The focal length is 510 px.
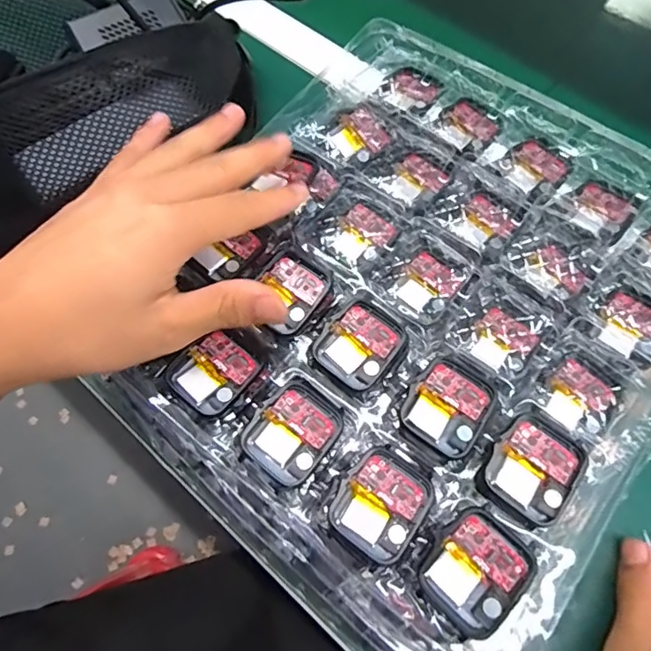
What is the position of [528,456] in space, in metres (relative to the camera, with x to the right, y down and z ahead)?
(0.095, 0.061, 0.243)

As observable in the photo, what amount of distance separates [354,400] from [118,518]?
888mm

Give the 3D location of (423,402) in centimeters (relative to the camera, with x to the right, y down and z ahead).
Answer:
(4.8, 3.7, 25.3)

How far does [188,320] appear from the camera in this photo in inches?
8.95

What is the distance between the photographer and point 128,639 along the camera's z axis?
0.414 meters

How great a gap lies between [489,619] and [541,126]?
273 millimetres

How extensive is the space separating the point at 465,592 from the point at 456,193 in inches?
8.26

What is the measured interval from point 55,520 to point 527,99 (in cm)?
104.3

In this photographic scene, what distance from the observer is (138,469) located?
3.345ft

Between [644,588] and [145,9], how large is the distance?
46.3 centimetres

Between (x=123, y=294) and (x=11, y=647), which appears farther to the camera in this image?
(x=11, y=647)

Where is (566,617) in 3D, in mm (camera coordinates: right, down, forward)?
(134, 161, 293)

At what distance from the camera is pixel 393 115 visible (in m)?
0.326

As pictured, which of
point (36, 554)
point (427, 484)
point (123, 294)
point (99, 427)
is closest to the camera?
point (123, 294)

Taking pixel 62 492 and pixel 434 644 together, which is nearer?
pixel 434 644

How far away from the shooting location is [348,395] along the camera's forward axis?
0.260m

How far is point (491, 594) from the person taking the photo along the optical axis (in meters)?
0.221

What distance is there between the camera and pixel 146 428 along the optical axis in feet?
0.966

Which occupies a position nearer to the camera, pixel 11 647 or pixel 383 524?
pixel 383 524

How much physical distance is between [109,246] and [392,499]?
16.7 centimetres

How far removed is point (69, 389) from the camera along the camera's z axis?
1045 mm

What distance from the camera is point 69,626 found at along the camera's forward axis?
41.9cm

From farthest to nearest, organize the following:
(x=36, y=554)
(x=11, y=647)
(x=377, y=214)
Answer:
(x=36, y=554), (x=11, y=647), (x=377, y=214)
